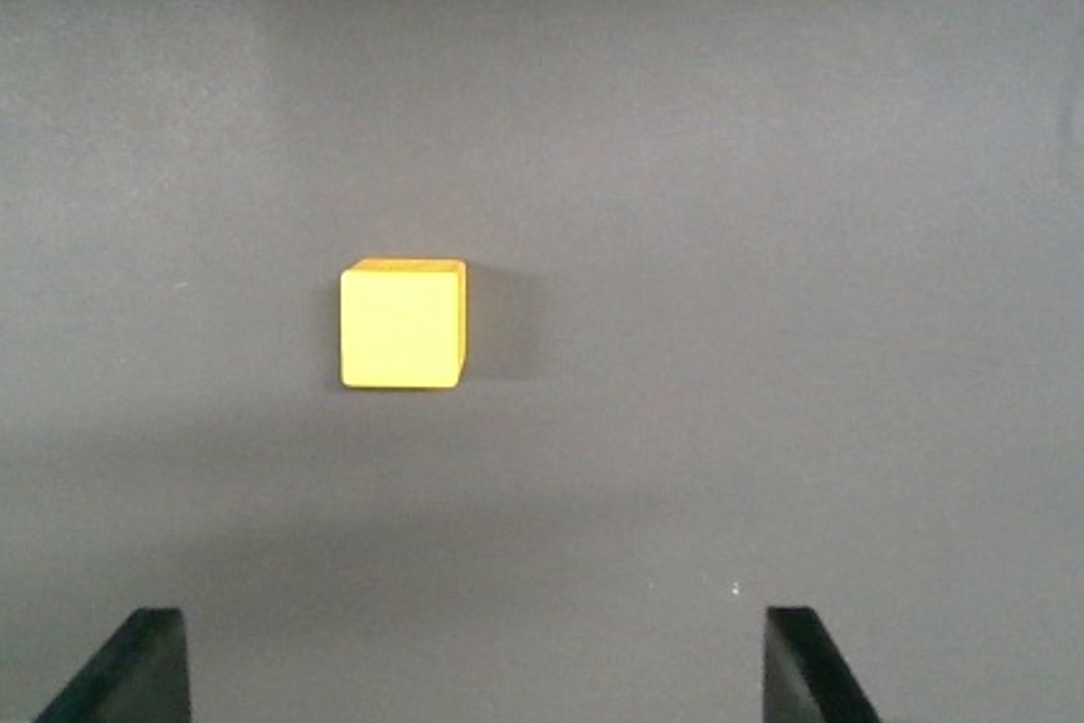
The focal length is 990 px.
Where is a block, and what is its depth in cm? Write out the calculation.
Location: (403, 309)
Edges: (342, 323), (464, 323)
Apparent span = 464 - 342 = 122 px
Real span ~ 5.2 cm
Depth = focal length * real span / apparent span = 990 * 5.2 / 122 = 42.2 cm
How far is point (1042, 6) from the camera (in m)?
0.447
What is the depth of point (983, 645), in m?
0.490
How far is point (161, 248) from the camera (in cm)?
46.9
